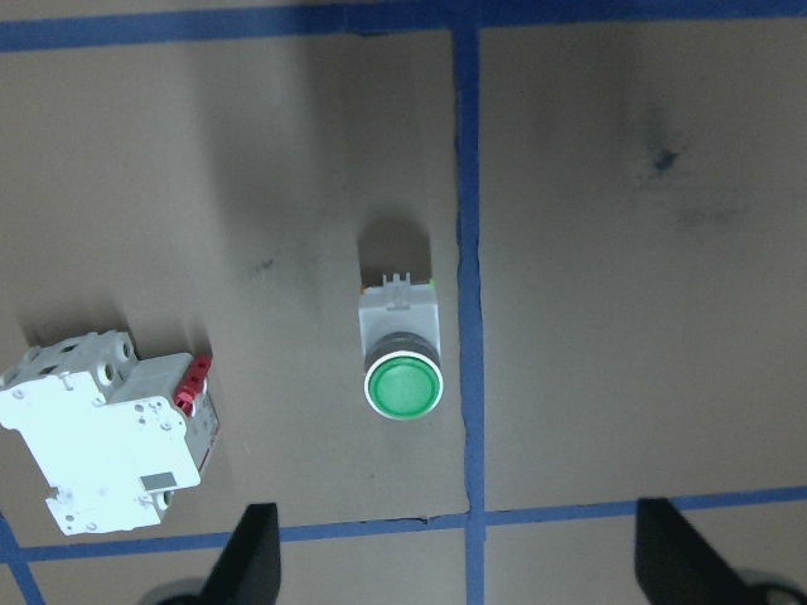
The button is roughly 25 mm across.
In this photo, of the button and the white breaker, the more distant one is the white breaker.
distance from the button seen at (404, 359) to the white breaker seen at (111, 427) is roughly 121 mm
